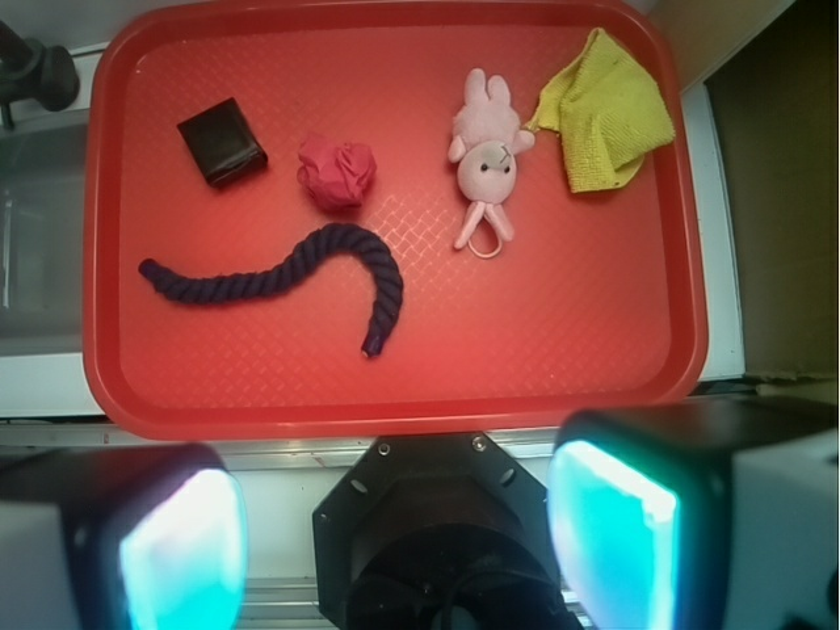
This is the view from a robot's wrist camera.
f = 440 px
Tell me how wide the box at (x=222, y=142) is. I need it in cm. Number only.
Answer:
4.1
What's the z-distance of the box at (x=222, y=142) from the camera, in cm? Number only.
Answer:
27.3
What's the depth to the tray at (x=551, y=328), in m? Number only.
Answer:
0.291
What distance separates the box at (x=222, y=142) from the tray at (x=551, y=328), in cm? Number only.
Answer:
24.9
